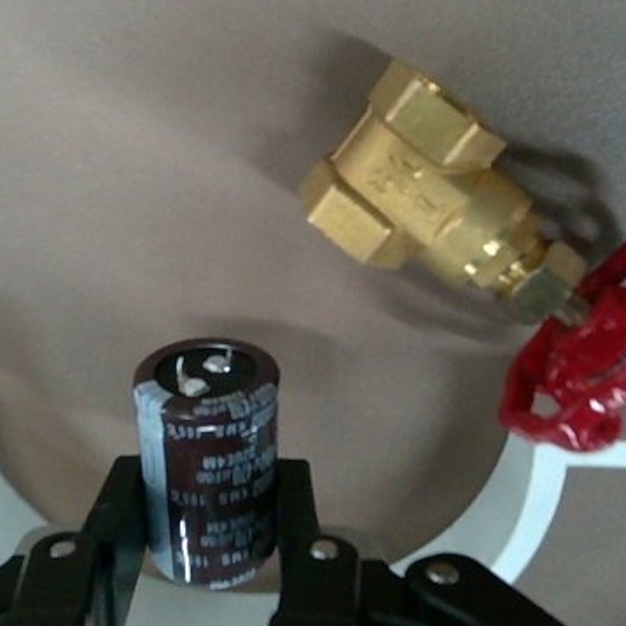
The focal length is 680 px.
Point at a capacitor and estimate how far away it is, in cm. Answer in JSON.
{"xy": [207, 453], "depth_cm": 13.4}
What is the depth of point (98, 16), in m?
0.143
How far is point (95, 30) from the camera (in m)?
0.144
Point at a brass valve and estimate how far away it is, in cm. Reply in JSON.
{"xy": [431, 193], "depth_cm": 12.7}
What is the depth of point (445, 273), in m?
0.134
